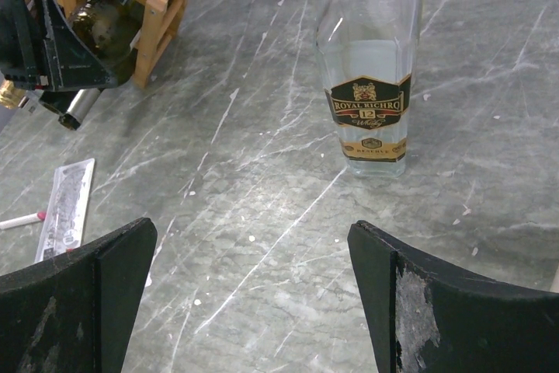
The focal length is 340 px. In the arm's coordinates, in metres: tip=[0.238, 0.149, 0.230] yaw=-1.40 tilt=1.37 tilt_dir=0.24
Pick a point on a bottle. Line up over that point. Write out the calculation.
Bottle: pixel (366, 30)
Spot straight below the gripper: (330, 302)
Error right in the image ~ 0.065 m
Error up in the image ~ 0.132 m
Image right, in the arm's axes = (cos(yaw), sin(yaw)) = (cos(-1.40), sin(-1.40)) = (0.170, -0.985)
Image up, in the arm's axes = (-sin(yaw), cos(yaw)) = (0.985, 0.170)
Move = error right * image right + error up * image up = 0.065 * (0.170, -0.985) + 0.132 * (0.985, 0.170) = (0.141, -0.042) m
Target = tip + move = (0.238, 0.149) + (0.141, -0.042) = (0.379, 0.107) m
Distance to move = sqrt(0.141**2 + (-0.042)**2) = 0.147 m
Already lined up (within 0.02 m)? 0.147 >= 0.02, so no
